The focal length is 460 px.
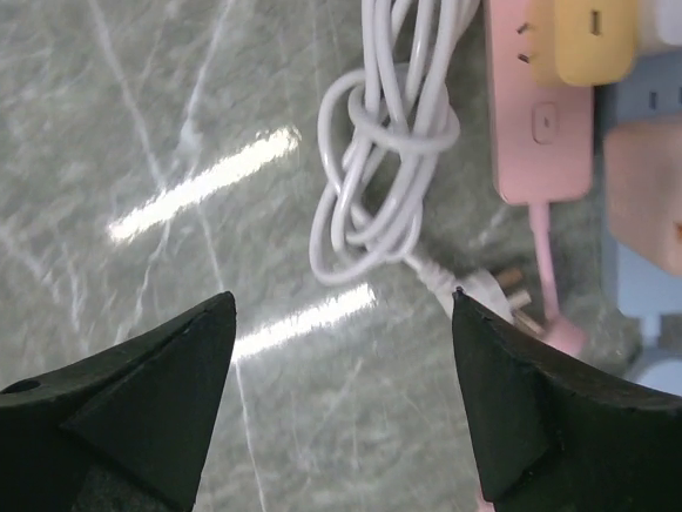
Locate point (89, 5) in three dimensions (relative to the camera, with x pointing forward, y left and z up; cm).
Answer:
(24.8, 13.5, 13.5)

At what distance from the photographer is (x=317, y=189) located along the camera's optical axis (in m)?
0.264

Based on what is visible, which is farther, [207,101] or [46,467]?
[207,101]

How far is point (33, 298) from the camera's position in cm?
31.2

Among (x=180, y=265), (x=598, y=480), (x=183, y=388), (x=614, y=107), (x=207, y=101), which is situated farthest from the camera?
(x=180, y=265)

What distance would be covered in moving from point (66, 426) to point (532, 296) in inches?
9.85

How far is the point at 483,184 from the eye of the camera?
251 millimetres

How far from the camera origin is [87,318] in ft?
1.022

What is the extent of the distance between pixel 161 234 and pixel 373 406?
17.4 cm

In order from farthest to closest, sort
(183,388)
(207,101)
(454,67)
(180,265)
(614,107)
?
(180,265) → (207,101) → (454,67) → (614,107) → (183,388)

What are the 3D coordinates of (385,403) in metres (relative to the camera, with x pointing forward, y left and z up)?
(0.302, -0.029, -0.096)

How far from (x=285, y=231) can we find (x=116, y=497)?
0.200 metres

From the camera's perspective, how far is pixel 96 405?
0.076 metres

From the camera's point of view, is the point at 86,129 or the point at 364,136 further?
the point at 86,129

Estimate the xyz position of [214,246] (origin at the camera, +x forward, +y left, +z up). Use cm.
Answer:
(28.3, 7.7, 0.6)

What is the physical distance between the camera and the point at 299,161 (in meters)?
0.260

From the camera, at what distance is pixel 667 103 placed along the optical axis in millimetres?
201

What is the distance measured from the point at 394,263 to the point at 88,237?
0.628 ft

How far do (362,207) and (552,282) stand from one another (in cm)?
11.0

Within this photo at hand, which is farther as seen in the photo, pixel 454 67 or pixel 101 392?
pixel 454 67

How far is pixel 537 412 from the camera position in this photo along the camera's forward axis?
3.00 inches

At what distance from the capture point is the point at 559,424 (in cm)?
6.8

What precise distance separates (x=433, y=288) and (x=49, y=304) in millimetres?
252
